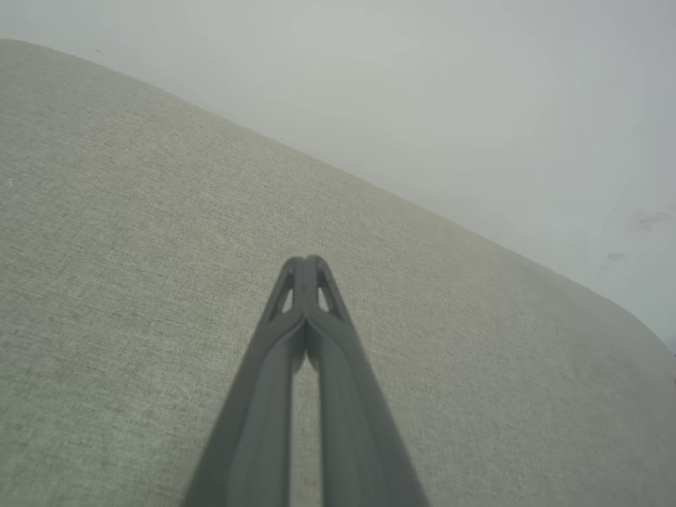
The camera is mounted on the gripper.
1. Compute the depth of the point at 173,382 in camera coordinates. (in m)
0.167
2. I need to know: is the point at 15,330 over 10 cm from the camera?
Yes.
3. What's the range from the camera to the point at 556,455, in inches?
10.2
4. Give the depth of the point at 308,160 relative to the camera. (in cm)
43.3
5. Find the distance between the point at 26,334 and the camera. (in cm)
14.9
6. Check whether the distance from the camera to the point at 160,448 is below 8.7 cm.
No.
